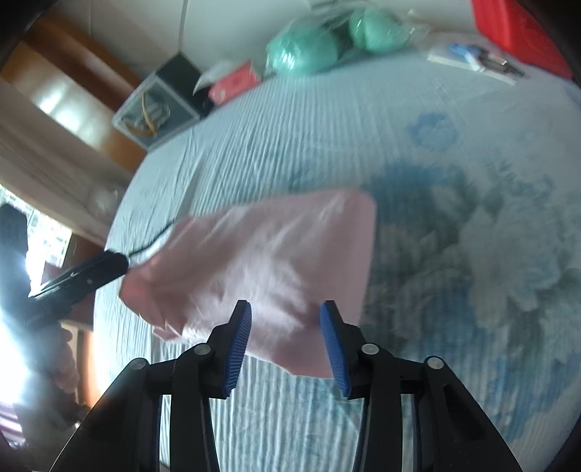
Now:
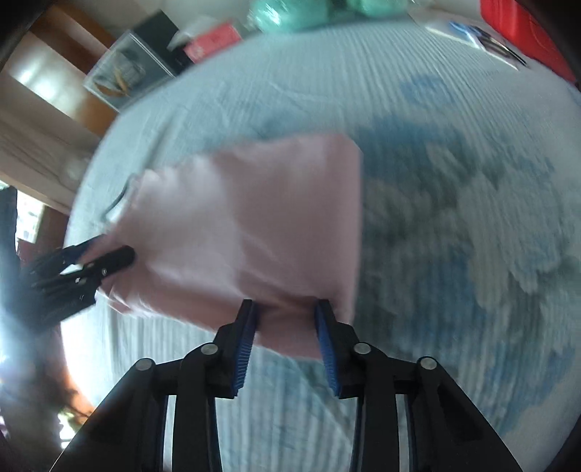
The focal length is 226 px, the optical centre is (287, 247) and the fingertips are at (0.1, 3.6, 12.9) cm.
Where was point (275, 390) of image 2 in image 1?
[305, 404]
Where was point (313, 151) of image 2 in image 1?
[334, 204]
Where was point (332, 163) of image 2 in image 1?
[350, 214]
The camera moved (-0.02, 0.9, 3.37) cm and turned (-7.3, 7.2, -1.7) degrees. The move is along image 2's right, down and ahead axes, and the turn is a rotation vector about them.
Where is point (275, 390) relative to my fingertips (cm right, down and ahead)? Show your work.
In image 1: (305, 404)
Lens distortion: too large to triangulate
Estimated depth ≈ 13.7 cm
Right of the camera ≈ -0.9 cm
Down from the camera ≈ 10.1 cm
Offset = (right, down, depth) − fingertips = (-0.9, 10.1, 13.7) − (0.1, 3.6, 12.9) = (-1.0, 6.5, 0.8) cm
If I closed now, would that point be between the fingertips? no
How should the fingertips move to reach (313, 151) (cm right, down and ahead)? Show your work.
In image 1: (334, 204)
Lens distortion: too large to triangulate
Estimated depth ≈ 13.4 cm
Right of the camera ≈ 1.6 cm
Down from the camera ≈ -6.1 cm
Offset = (right, down, depth) − fingertips = (1.6, -6.1, 13.4) − (0.1, 3.6, 12.9) = (1.5, -9.7, 0.5) cm
If I closed now, would that point be between the fingertips? no
